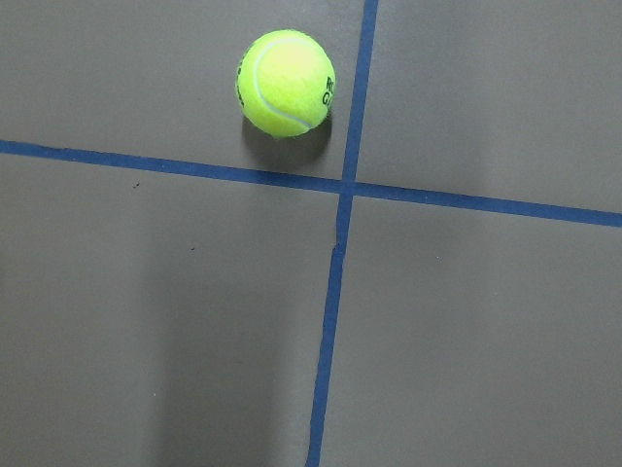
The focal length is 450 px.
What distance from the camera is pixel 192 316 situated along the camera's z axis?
34.2 centimetres

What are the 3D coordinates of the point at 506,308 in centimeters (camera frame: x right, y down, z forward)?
(14.5, 5.7, 33.2)

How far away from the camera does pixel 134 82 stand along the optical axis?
34.8cm

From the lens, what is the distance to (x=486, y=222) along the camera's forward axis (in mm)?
334

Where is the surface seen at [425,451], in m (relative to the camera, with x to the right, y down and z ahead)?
(0.085, 0.163, 0.332)

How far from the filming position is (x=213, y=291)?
1.120 ft

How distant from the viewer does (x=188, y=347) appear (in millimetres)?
341

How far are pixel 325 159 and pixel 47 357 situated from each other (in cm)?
26.3

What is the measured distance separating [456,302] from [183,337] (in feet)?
0.681

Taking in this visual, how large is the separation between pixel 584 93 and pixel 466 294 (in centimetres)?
17.4

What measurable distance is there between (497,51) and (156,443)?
39.3cm

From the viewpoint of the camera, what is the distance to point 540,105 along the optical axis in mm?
335

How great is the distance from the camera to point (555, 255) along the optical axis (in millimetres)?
332

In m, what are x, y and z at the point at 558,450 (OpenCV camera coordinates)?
(0.182, 0.161, 0.329)

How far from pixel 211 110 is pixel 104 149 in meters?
0.089

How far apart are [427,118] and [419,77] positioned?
32mm

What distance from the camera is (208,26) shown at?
1.139ft

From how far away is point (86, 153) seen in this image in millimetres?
348
